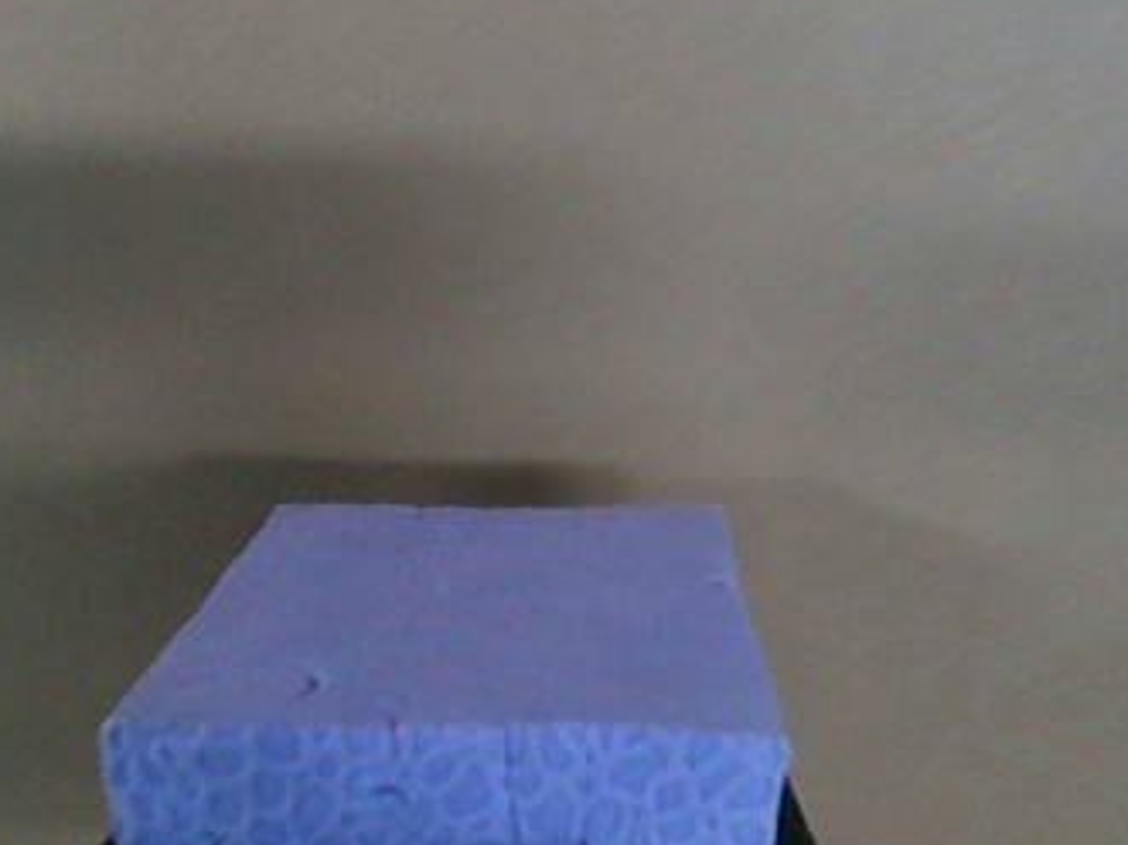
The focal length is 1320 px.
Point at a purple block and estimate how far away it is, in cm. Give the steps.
Location: (448, 771)
Opposite edges: (114, 805), (775, 805)
Size in the image = 775 − 114 = 661 px
True size ≈ 5.8 cm
Distance from the camera = focal length × true size ÷ size in the image = 1320 × 5.8 ÷ 661 = 11.6 cm
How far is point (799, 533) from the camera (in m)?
0.21
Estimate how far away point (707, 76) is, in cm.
19.8
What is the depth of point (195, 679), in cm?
12.2
